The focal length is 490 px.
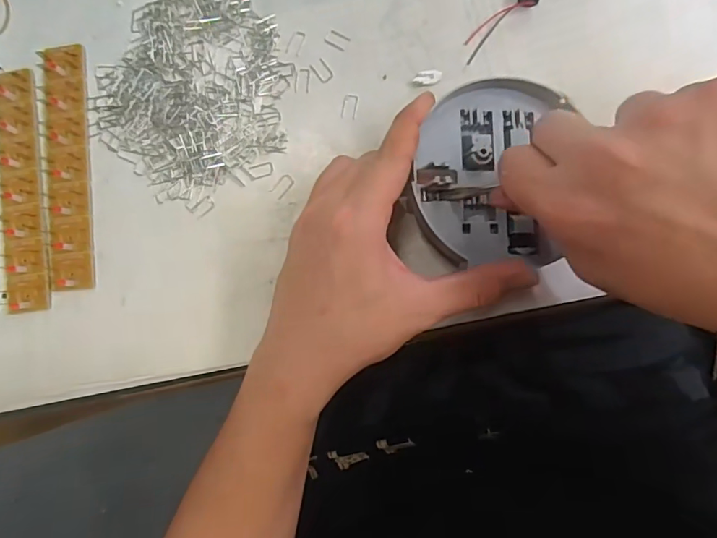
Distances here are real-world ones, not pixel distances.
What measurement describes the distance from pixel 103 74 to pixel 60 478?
1.052 metres

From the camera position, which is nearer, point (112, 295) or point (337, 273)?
point (337, 273)

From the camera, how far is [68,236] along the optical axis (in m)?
0.311

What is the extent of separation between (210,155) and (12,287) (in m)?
0.158

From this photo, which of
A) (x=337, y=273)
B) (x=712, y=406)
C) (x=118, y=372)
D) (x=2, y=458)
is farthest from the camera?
(x=2, y=458)

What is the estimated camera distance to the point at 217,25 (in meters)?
0.320

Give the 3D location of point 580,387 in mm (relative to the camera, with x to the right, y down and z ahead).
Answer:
(173, 93, 403)

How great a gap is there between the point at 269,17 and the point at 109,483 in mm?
1120

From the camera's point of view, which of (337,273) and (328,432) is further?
(328,432)

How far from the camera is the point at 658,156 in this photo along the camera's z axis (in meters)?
0.188

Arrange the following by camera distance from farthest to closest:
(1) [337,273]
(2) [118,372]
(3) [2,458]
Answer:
1. (3) [2,458]
2. (2) [118,372]
3. (1) [337,273]

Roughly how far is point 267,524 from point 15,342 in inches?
8.05

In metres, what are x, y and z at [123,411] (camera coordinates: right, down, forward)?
(-0.536, 0.323, 1.077)

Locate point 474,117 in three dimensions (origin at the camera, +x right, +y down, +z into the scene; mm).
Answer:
(64, -85, 282)

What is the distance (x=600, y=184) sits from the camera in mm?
196

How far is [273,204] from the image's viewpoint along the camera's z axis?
31.0 cm

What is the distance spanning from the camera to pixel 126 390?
30.1 centimetres

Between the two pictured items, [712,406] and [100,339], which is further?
[712,406]

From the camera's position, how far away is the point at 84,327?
1.008 ft

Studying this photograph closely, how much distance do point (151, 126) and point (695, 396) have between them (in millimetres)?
455

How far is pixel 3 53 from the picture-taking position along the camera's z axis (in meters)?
0.329

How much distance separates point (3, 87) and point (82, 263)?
137mm

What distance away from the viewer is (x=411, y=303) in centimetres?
25.0
